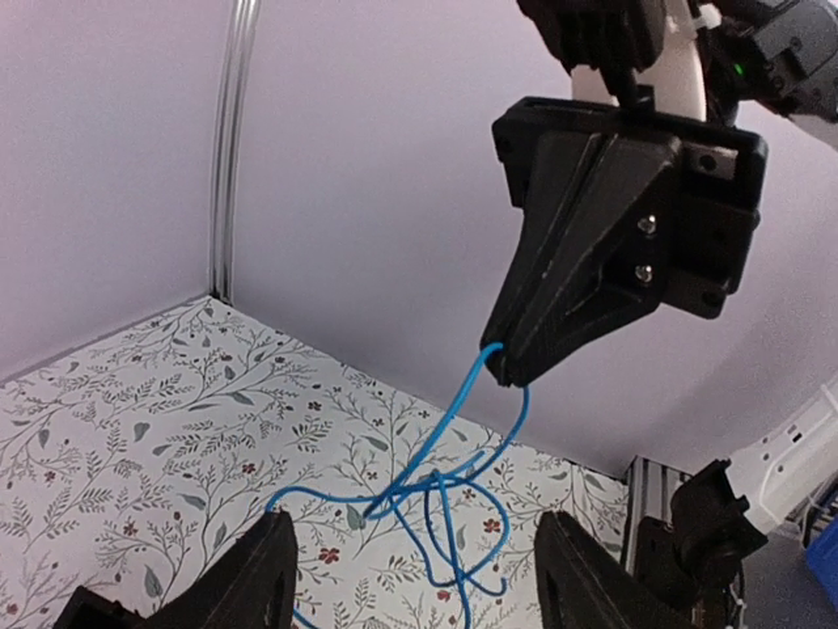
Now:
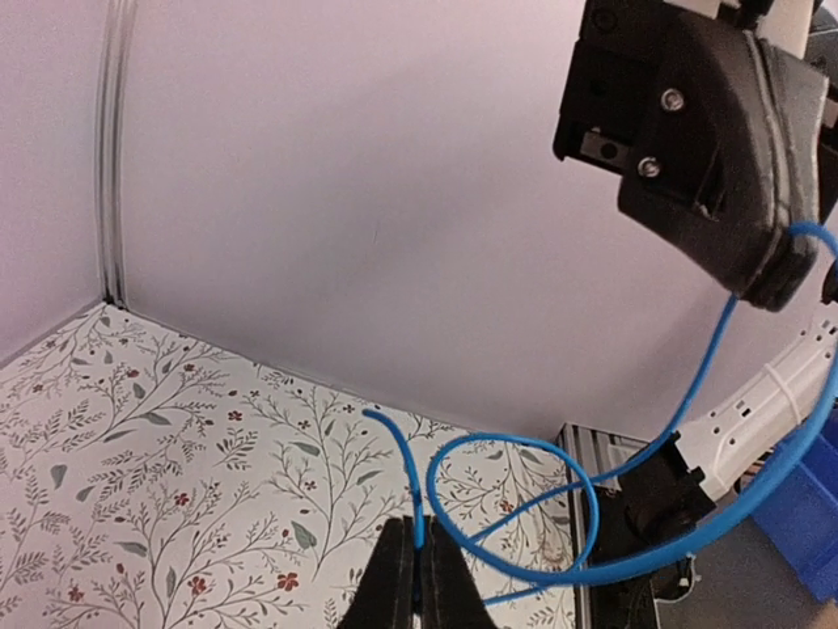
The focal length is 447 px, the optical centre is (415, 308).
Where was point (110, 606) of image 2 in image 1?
[158, 545]
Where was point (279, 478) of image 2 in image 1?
[344, 465]
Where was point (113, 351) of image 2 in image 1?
[211, 337]
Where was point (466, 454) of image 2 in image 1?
[530, 470]
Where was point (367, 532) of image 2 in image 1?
[416, 525]
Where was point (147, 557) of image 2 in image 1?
[204, 511]
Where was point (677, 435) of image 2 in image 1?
[728, 463]
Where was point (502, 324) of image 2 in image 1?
hidden
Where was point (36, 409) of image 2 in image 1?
[131, 375]
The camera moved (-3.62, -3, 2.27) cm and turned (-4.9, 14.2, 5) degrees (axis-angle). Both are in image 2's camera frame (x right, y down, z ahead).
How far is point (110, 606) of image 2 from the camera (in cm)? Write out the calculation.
Same point in image 1: (158, 545)
Lens distortion: too large to triangulate
Depth by eye: about 23.6 cm
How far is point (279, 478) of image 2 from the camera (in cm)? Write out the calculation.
Same point in image 1: (344, 465)
Lens distortion: too large to triangulate
Depth by eye: about 40.4 cm
